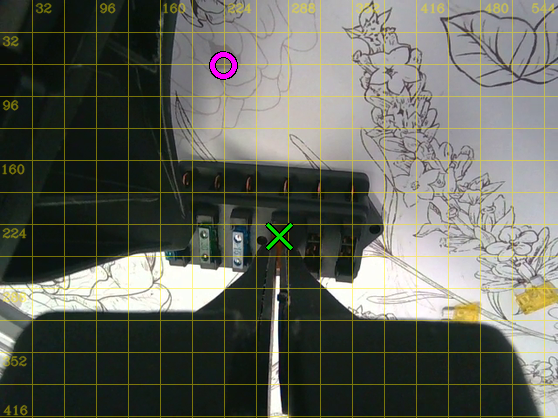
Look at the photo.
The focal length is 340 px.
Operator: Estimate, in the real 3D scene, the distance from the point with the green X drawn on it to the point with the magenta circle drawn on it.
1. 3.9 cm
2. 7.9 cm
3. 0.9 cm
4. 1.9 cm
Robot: 2. 7.9 cm
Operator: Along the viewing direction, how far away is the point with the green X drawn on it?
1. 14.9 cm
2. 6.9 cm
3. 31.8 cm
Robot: 1. 14.9 cm
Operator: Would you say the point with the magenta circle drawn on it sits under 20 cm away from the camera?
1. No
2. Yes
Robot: 2. Yes
